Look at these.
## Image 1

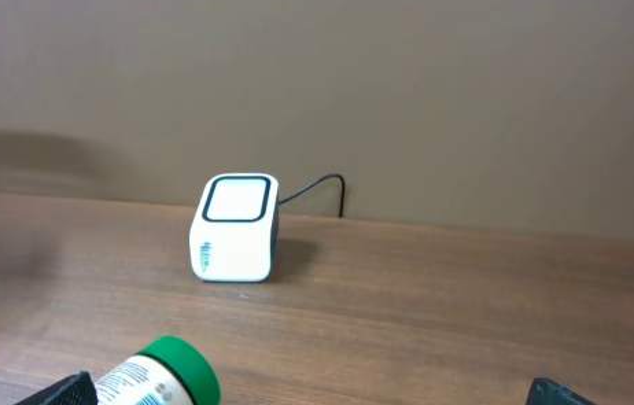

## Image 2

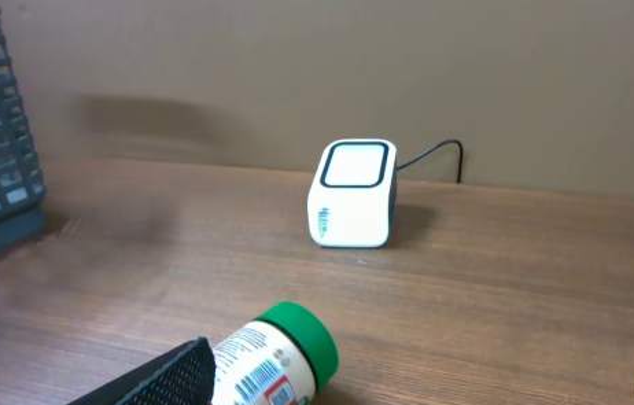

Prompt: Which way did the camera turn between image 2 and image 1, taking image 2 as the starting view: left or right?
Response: right

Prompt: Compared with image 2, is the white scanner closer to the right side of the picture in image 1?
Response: no

